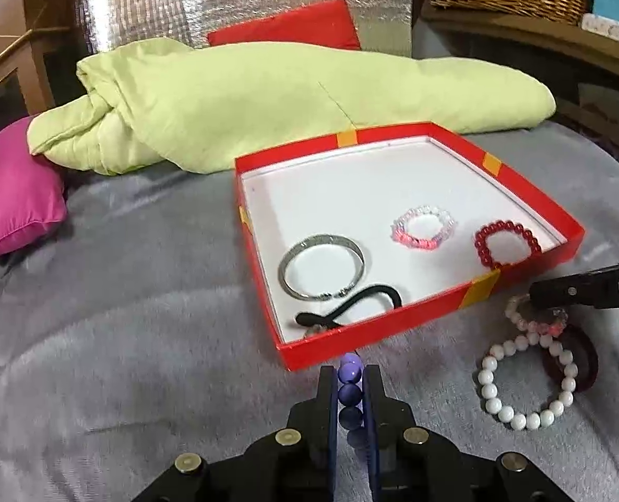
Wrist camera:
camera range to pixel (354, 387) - 11 centimetres
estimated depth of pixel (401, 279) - 22 centimetres
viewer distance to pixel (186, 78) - 35 centimetres
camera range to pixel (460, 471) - 5 centimetres
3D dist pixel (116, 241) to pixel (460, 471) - 41 centimetres
